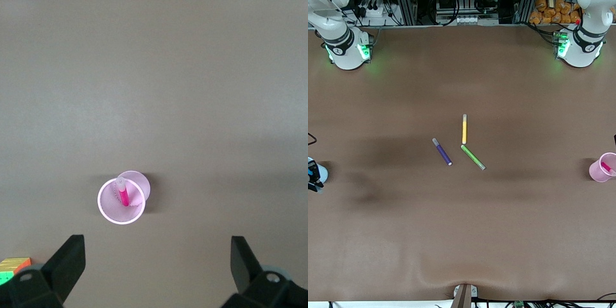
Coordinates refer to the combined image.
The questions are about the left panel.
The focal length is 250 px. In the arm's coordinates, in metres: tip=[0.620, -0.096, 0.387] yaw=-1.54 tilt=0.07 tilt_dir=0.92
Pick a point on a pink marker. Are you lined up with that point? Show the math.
Pink marker: pixel (123, 193)
Going straight down, the gripper lands at: (179, 177)
Gap right in the picture: about -0.109 m
Gap up in the picture: about -0.023 m
Picture right, in the arm's axes = (cos(yaw), sin(yaw)) = (cos(-1.54), sin(-1.54)) = (0.031, -1.000)
Picture up, in the arm's axes = (-sin(yaw), cos(yaw)) = (1.000, 0.031)
Move = gap right * picture right + gap up * picture up = -0.109 * (0.031, -1.000) + (-0.023) * (1.000, 0.031) = (-0.026, 0.108) m
Goal = tip + move = (0.620, -0.096) + (-0.026, 0.108) = (0.594, 0.012) m
Distance to move = sqrt((-0.026)^2 + 0.108^2) = 0.111 m
Lined up (within 0.02 m)? 0.111 >= 0.02, so no
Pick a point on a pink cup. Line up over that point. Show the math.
Pink cup: pixel (120, 214)
Going straight down, the gripper lands at: (179, 177)
Gap right in the picture: about -0.119 m
Gap up in the picture: about -0.067 m
Picture right, in the arm's axes = (cos(yaw), sin(yaw)) = (cos(-1.54), sin(-1.54)) = (0.031, -1.000)
Picture up, in the arm's axes = (-sin(yaw), cos(yaw)) = (1.000, 0.031)
Move = gap right * picture right + gap up * picture up = -0.119 * (0.031, -1.000) + (-0.067) * (1.000, 0.031) = (-0.071, 0.117) m
Goal = tip + move = (0.620, -0.096) + (-0.071, 0.117) = (0.549, 0.021) m
Distance to move = sqrt((-0.071)^2 + 0.117^2) = 0.137 m
Lined up already (within 0.02 m)? 0.137 >= 0.02, so no
